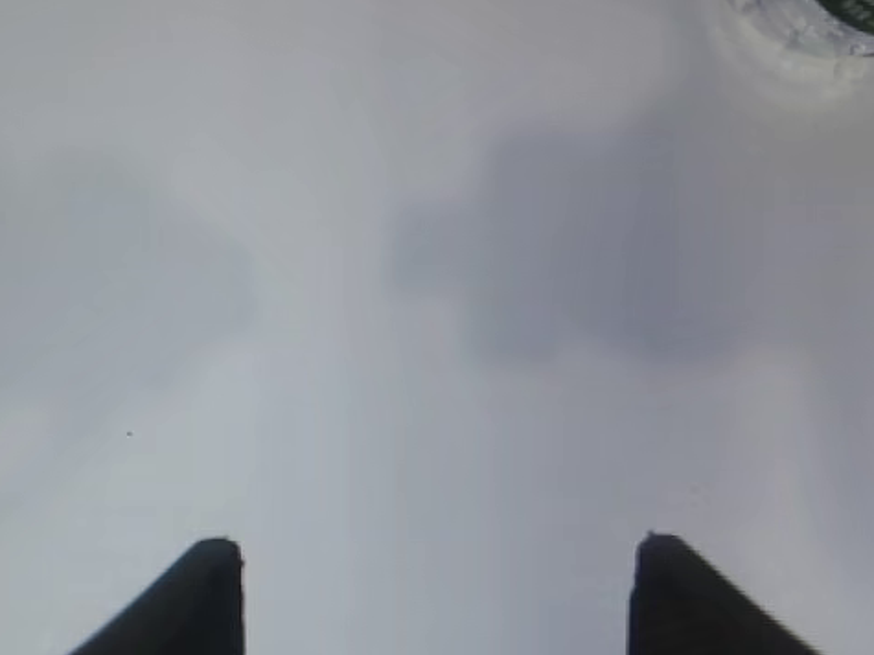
Input: I need to center on the bottle. Shift left or right? Use a full sentence.
Output: Measured against the claw, the bottle lies right.
Input: What is the forward (approach-axis) distance from the jaw tips to the bottle? (Unit: centimeters) Use a full sentence.
Output: The remaining forward travel before the fingers are even with the bottle is 14.4 cm.
